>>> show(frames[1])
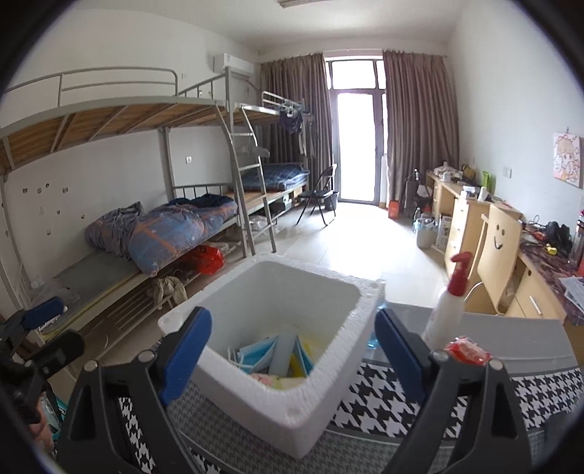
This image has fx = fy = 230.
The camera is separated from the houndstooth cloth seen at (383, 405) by 0.8 feet.
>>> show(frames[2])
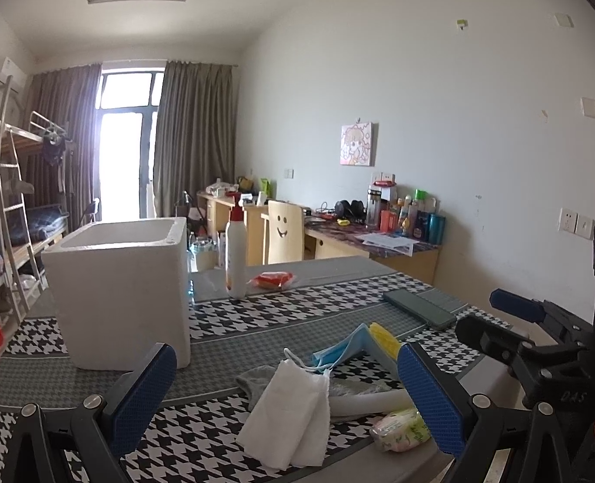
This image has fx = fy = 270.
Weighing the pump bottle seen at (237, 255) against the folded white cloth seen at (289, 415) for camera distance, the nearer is the folded white cloth.
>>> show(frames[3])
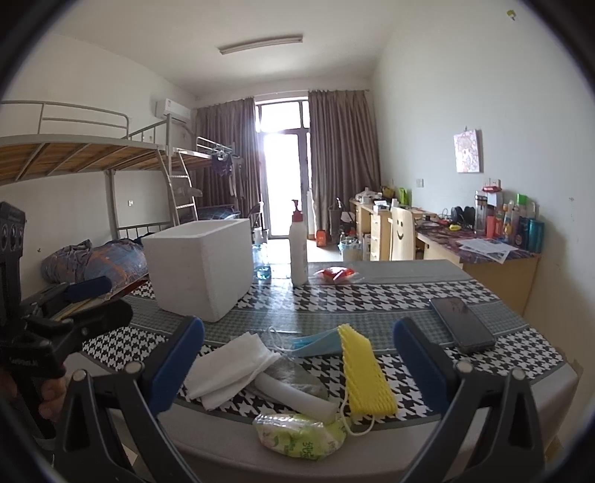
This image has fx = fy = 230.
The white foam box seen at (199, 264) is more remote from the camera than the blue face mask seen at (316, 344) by 0.2 feet.
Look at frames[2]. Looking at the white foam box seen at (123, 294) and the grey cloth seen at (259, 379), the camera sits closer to the white foam box.
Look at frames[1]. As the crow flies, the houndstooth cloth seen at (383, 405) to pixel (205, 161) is 10.3 feet.
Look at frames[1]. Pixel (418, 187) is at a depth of 8.7 feet.
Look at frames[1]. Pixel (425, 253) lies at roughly 7.0 feet from the camera.
